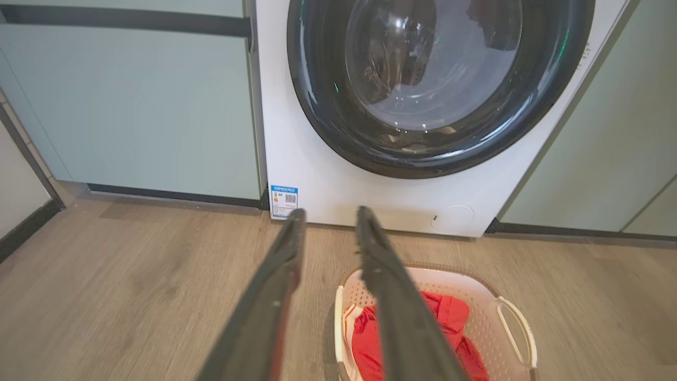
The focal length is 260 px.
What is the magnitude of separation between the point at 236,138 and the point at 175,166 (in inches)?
7.32

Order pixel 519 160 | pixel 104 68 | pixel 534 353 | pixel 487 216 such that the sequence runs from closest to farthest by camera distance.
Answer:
pixel 534 353 → pixel 104 68 → pixel 519 160 → pixel 487 216

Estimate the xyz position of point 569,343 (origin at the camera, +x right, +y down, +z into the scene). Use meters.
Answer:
(0.516, 0.358, 0.544)

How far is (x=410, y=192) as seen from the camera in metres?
0.64

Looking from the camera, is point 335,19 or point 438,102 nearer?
point 335,19

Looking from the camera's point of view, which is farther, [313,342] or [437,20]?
[313,342]

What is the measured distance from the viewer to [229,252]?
650 millimetres

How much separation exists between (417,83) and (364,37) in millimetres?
135

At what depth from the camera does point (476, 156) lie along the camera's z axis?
0.52 m

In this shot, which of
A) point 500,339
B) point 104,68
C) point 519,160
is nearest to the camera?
point 500,339

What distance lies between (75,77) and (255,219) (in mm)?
495

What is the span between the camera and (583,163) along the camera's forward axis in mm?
595

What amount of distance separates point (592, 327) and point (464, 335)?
36.5cm

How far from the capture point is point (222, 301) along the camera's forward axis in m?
0.55

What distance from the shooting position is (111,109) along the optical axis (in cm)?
53.0

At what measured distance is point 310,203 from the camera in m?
0.67

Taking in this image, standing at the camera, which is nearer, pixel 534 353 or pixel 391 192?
pixel 534 353

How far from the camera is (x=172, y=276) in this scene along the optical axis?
23.01 inches

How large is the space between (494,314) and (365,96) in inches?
18.29

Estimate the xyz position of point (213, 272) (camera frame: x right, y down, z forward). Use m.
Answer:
(-0.291, 0.211, 0.603)

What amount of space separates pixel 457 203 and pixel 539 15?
0.41m

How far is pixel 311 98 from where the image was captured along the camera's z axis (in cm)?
47.3

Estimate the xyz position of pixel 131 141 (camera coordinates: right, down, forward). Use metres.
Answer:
(-0.470, -0.094, 0.579)
